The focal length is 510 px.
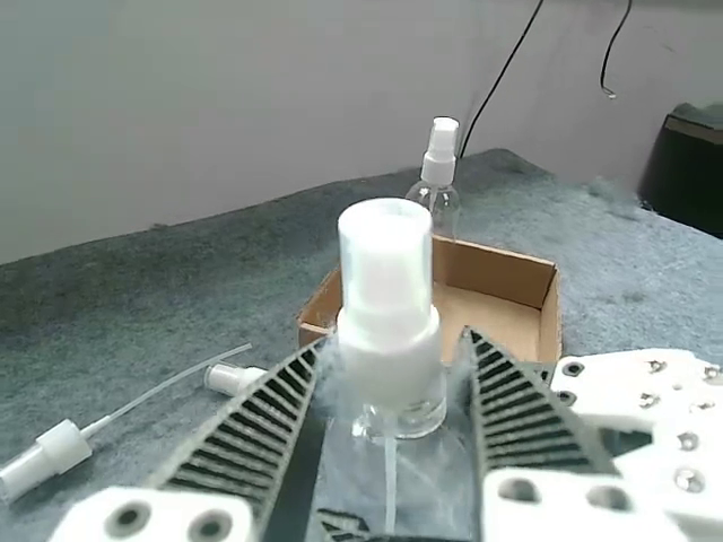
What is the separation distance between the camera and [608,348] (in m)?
0.385

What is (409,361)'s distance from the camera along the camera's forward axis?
4.49 inches

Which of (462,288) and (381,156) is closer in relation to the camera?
(462,288)

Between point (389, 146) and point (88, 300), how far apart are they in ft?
1.255

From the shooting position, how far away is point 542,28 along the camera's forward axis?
2.286 feet

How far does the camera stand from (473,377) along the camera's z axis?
0.359ft

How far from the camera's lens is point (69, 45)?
1.248ft

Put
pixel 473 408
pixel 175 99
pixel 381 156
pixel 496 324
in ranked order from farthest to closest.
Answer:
1. pixel 381 156
2. pixel 175 99
3. pixel 496 324
4. pixel 473 408

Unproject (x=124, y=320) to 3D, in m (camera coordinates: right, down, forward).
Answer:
(-0.173, 0.035, 0.373)

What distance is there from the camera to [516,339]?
1.265ft

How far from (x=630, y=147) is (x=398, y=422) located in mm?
1090

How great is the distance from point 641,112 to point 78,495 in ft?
3.552

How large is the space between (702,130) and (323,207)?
0.827m

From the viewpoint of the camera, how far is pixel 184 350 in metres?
0.351

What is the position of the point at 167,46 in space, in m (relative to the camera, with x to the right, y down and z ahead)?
(-0.160, -0.186, 0.422)

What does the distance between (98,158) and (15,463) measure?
0.884ft

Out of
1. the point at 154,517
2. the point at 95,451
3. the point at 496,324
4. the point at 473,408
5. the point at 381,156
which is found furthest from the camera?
the point at 381,156

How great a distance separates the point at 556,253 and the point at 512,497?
46.2cm

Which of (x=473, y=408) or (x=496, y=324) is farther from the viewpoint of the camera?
(x=496, y=324)

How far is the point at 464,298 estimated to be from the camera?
42.7cm

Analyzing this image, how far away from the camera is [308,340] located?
12.55 inches

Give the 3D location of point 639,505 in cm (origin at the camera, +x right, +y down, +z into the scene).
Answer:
(4.0, 3.3, 7.2)

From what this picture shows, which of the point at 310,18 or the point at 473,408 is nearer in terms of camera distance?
the point at 473,408
